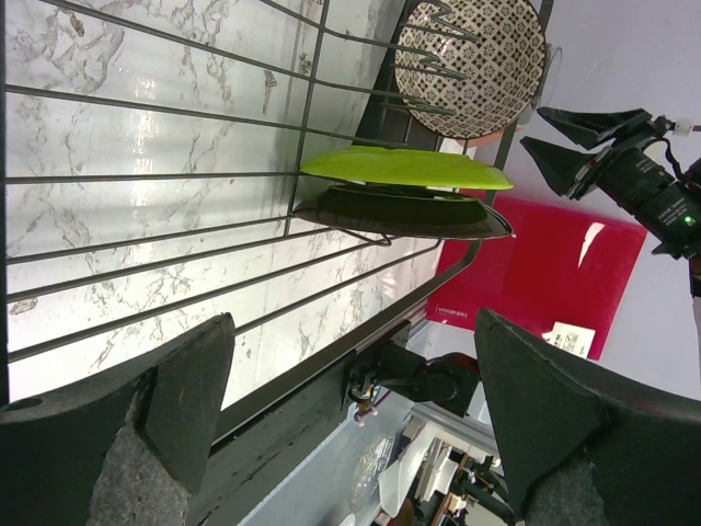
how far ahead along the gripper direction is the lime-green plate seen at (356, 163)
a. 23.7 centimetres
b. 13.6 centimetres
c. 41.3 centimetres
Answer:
b
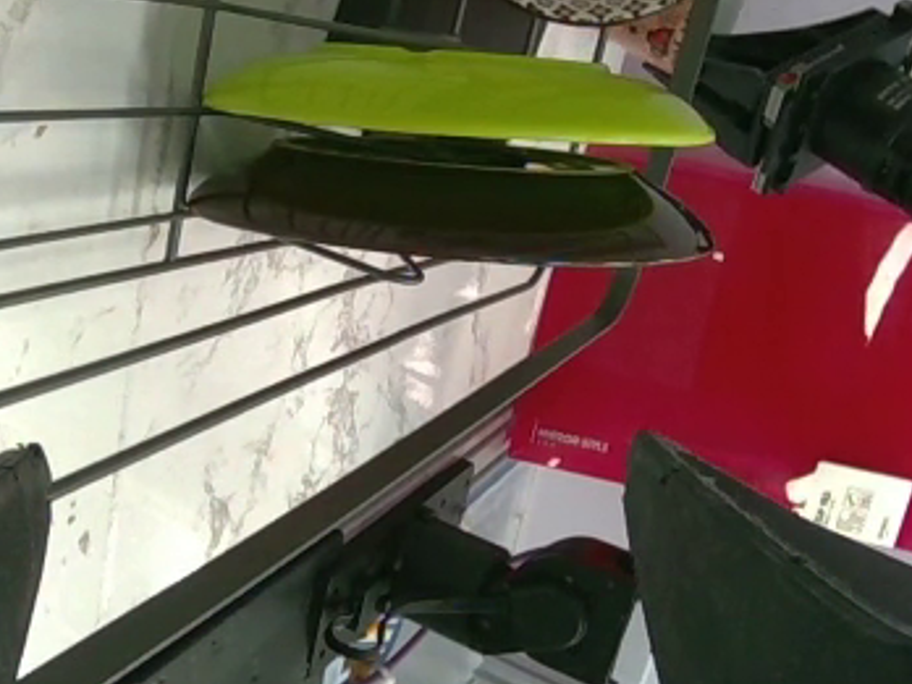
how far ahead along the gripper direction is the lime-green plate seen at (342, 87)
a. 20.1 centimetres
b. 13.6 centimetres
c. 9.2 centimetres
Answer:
b
